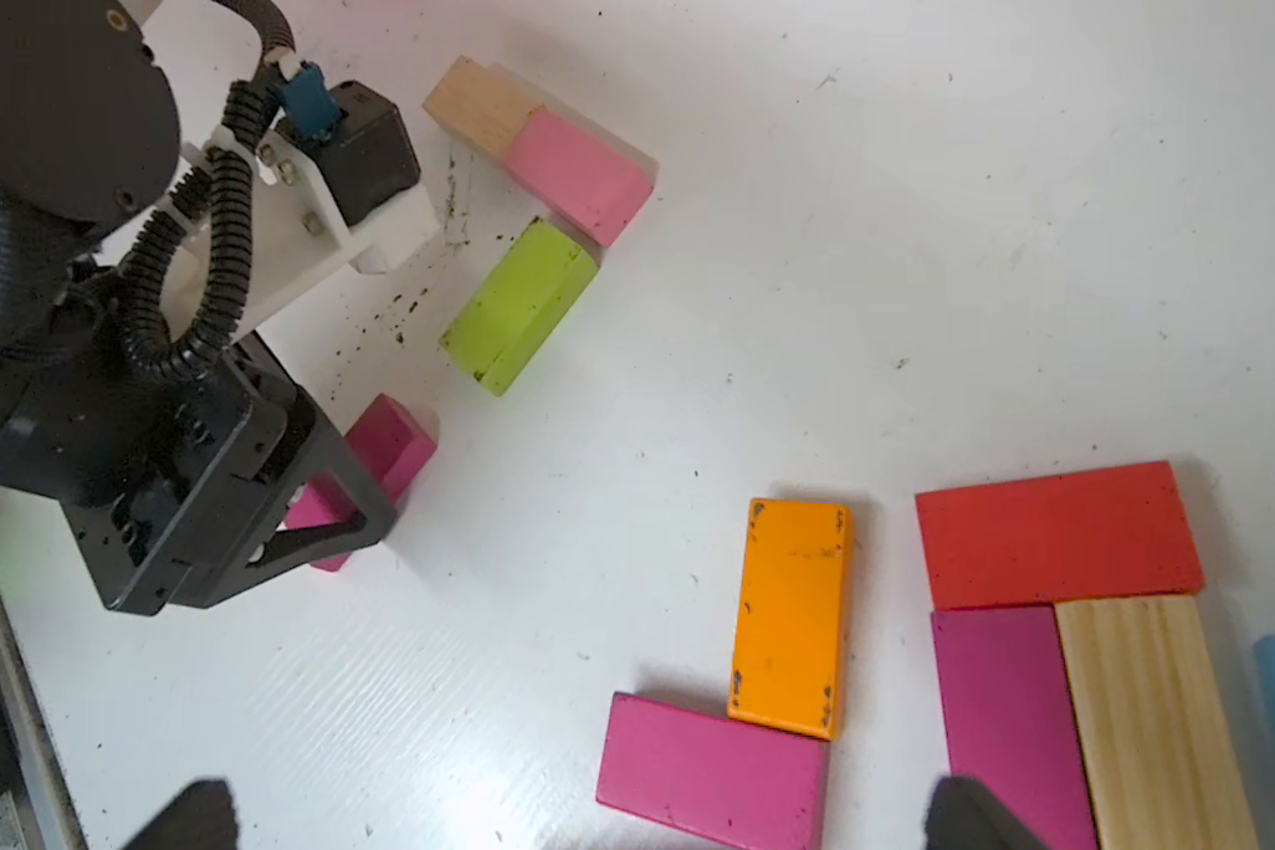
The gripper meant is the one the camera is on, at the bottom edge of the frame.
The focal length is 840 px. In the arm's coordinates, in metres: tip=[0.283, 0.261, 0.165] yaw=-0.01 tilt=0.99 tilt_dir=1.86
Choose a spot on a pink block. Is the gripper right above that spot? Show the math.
Pink block: at (711, 774)
Spot straight below the gripper: (797, 822)
Error right in the picture ≈ -0.022 m
Error up in the picture ≈ 0.011 m
Picture right, in the arm's axes = (cos(yaw), sin(yaw)) = (cos(-0.01), sin(-0.01)) = (1.000, -0.010)
Picture up, in the arm's axes = (-sin(yaw), cos(yaw)) = (0.010, 1.000)
Move = error right × picture right + error up × picture up = -0.022 × (1.000, -0.010) + 0.011 × (0.010, 1.000) = (-0.022, 0.011) m
Target = tip + move = (0.283, 0.261) + (-0.022, 0.011) = (0.261, 0.272) m
Distance to move = √((-0.022)² + 0.011²) = 0.025 m
Lined up (within 0.02 m)? 0.025 ≥ 0.02, so no
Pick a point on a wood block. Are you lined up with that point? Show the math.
Wood block: at (1166, 790)
Spot straight below the gripper: (797, 822)
Error right in the picture ≈ 0.082 m
Error up in the picture ≈ 0.007 m
Picture right, in the arm's axes = (cos(yaw), sin(yaw)) = (cos(-0.01), sin(-0.01)) = (1.000, -0.010)
Picture up, in the arm's axes = (-sin(yaw), cos(yaw)) = (0.010, 1.000)
Move = error right × picture right + error up × picture up = 0.082 × (1.000, -0.010) + 0.007 × (0.010, 1.000) = (0.082, 0.006) m
Target = tip + move = (0.283, 0.261) + (0.082, 0.006) = (0.365, 0.267) m
Distance to move = √(0.082² + 0.006²) = 0.082 m
Lined up (within 0.02 m)? 0.082 ≥ 0.02, so no
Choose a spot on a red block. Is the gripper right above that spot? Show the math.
Red block: at (1084, 537)
Spot straight below the gripper: (797, 822)
Error right in the picture ≈ 0.078 m
Error up in the picture ≈ 0.060 m
Picture right, in the arm's axes = (cos(yaw), sin(yaw)) = (cos(-0.01), sin(-0.01)) = (1.000, -0.010)
Picture up, in the arm's axes = (-sin(yaw), cos(yaw)) = (0.010, 1.000)
Move = error right × picture right + error up × picture up = 0.078 × (1.000, -0.010) + 0.060 × (0.010, 1.000) = (0.079, 0.059) m
Target = tip + move = (0.283, 0.261) + (0.079, 0.059) = (0.362, 0.320) m
Distance to move = √(0.079² + 0.059²) = 0.099 m
Lined up (within 0.02 m)? 0.099 ≥ 0.02, so no
